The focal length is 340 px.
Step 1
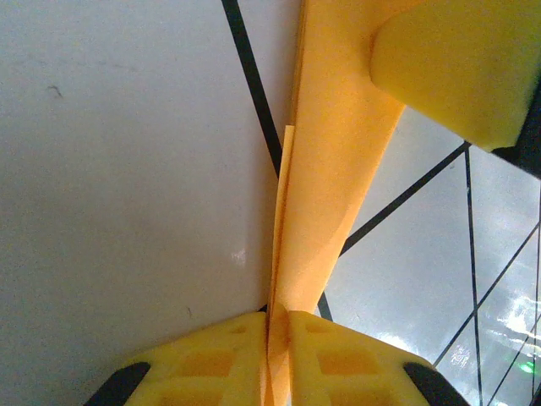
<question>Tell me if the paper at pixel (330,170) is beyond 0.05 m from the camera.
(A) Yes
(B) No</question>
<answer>A</answer>
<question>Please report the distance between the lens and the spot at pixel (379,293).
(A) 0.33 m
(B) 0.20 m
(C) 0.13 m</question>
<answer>C</answer>
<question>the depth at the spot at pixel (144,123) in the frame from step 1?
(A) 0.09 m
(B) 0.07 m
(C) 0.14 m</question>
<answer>B</answer>
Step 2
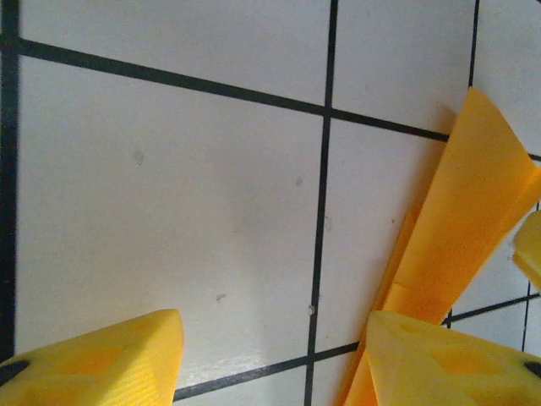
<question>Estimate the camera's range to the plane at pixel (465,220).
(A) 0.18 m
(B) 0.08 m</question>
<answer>A</answer>
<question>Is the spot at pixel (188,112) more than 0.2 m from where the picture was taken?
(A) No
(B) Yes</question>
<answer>A</answer>
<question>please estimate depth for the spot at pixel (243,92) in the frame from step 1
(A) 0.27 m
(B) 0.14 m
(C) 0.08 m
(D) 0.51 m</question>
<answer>C</answer>
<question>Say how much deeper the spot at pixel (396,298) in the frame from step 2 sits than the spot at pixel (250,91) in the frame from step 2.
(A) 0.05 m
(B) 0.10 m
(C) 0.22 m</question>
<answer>A</answer>
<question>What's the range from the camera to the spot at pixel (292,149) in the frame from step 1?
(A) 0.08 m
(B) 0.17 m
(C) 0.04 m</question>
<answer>A</answer>
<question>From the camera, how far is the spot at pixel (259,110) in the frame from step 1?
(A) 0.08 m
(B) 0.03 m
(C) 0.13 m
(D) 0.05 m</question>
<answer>A</answer>
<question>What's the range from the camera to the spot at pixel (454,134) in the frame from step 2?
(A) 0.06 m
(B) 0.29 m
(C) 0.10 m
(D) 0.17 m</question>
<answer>D</answer>
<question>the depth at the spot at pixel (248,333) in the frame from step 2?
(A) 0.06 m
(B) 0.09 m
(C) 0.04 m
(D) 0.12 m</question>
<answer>D</answer>
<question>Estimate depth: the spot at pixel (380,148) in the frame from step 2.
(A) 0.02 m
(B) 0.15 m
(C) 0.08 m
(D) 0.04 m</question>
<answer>B</answer>
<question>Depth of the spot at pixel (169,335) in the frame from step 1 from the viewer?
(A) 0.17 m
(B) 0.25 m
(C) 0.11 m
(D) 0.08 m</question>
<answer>D</answer>
